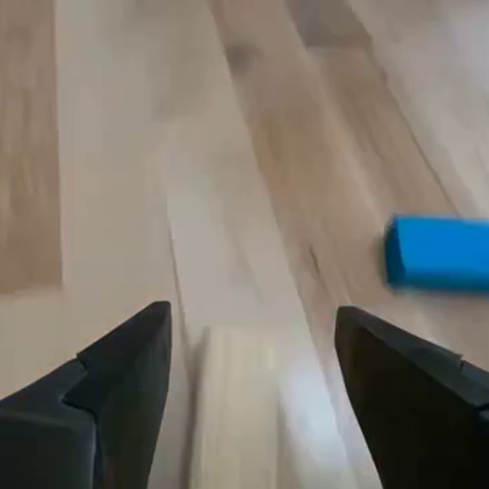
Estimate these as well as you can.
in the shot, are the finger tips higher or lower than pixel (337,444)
Higher.

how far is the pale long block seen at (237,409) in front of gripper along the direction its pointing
2.3 cm.

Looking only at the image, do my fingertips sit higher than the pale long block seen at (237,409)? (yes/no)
Yes.

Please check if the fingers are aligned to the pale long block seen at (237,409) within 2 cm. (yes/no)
No.

